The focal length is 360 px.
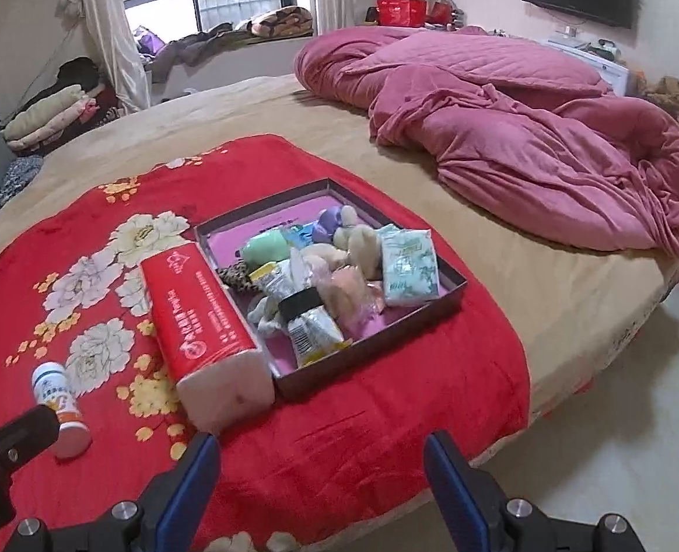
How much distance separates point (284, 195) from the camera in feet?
1.78

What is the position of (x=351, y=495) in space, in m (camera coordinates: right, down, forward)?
(0.012, 0.183, 0.261)

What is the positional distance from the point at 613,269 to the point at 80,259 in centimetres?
89.5

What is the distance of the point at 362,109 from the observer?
3.330 feet

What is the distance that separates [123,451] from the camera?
25.4 cm

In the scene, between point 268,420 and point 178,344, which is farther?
point 268,420

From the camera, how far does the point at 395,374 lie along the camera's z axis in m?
0.32

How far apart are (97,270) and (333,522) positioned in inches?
19.96

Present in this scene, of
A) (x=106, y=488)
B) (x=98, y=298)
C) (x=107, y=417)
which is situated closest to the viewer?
(x=106, y=488)

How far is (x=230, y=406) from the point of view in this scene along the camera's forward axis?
273 mm

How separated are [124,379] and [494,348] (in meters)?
0.39

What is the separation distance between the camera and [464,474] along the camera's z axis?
8.7 cm

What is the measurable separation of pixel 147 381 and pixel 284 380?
6.12 inches

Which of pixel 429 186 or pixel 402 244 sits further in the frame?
pixel 429 186

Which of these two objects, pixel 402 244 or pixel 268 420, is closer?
pixel 268 420

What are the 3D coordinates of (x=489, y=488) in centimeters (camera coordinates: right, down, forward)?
(4.3, 5.6, 7.9)

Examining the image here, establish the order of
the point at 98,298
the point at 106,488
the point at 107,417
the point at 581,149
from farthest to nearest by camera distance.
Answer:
1. the point at 581,149
2. the point at 98,298
3. the point at 107,417
4. the point at 106,488

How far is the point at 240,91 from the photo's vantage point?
1463 millimetres

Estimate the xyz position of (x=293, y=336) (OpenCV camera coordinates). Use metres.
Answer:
(-0.042, 0.054, 0.316)

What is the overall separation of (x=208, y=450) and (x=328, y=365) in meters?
0.21

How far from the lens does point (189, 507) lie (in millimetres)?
79

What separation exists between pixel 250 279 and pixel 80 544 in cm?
30.5

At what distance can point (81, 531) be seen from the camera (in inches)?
2.22
